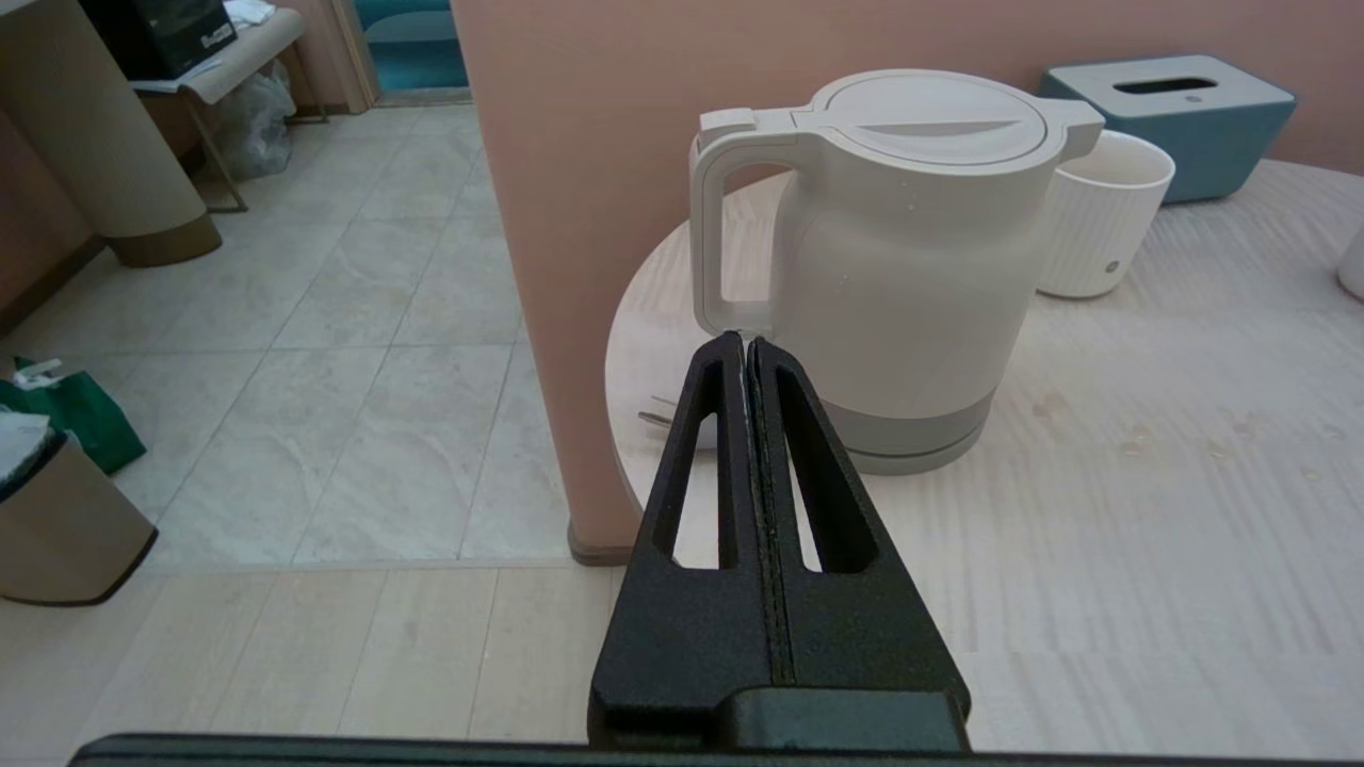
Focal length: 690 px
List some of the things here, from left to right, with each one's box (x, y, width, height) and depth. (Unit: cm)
- green bag: [0, 372, 146, 103], 132.4 cm
- beige trash can: [0, 436, 158, 170], 113.3 cm
- clear plastic bag: [214, 60, 82, 120], 214.7 cm
- white electric kettle: [691, 69, 413, 404], 30.3 cm
- white ribbed cup: [1038, 130, 137, 167], 45.3 cm
- blue tissue box: [1039, 55, 257, 147], 54.0 cm

